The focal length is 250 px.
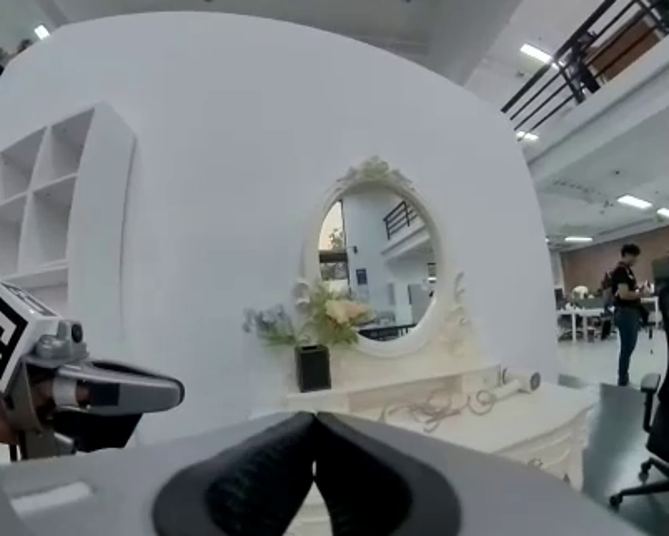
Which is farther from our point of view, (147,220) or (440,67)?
(440,67)

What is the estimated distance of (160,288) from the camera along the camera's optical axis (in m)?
0.79

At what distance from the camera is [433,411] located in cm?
63.7

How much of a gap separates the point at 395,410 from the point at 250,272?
2.153 feet

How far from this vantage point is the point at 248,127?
3.098ft

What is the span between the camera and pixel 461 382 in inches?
29.63

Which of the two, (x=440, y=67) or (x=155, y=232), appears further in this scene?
(x=440, y=67)

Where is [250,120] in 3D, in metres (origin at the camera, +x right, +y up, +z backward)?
(-0.343, 0.626, -0.951)

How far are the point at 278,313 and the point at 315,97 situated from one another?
3.113ft

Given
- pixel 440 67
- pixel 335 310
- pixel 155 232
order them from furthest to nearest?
pixel 440 67
pixel 155 232
pixel 335 310

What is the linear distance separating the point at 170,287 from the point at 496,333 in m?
1.28

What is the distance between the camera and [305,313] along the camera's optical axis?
2.685 feet

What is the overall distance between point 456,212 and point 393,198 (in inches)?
10.69

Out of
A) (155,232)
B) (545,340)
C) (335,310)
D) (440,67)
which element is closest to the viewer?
(335,310)

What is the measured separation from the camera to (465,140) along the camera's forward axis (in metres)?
1.10

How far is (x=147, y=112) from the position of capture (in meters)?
0.90

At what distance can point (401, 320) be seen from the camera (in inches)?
36.55

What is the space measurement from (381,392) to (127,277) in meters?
1.01

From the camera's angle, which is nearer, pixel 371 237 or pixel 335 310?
pixel 335 310

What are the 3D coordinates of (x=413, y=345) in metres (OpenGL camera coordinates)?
(0.287, -0.275, -0.863)

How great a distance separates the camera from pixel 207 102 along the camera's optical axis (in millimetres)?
946

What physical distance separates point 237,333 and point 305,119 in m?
0.90

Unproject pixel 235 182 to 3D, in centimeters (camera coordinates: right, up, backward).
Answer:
(-37.1, 33.0, -89.3)
